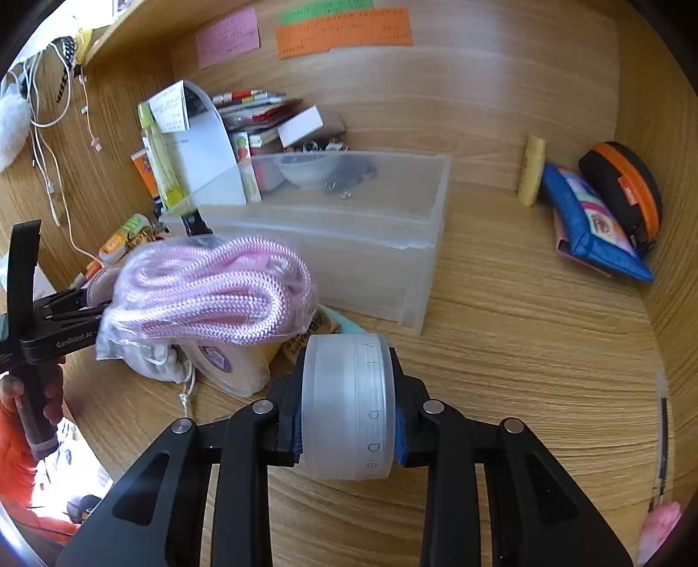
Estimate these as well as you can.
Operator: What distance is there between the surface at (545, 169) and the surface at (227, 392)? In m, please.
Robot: I'd say 0.43 m.
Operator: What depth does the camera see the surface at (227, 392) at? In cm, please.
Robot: 17 cm or so.
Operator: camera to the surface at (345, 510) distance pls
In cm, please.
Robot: 11 cm.
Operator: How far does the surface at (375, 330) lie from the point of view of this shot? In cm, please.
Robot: That's 19 cm.
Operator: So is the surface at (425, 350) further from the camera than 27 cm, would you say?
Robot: no
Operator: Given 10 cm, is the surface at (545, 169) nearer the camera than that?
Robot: no
